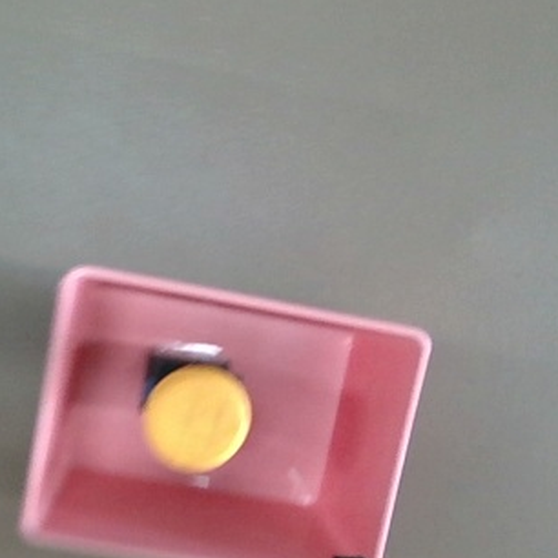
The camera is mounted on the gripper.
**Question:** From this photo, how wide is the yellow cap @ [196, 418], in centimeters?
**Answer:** 4.0 cm

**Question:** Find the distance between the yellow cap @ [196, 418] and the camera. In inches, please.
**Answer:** 10.2 in

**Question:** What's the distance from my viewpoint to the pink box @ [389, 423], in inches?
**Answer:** 11.5 in

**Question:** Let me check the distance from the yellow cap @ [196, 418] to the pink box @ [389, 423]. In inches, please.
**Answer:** 3.5 in

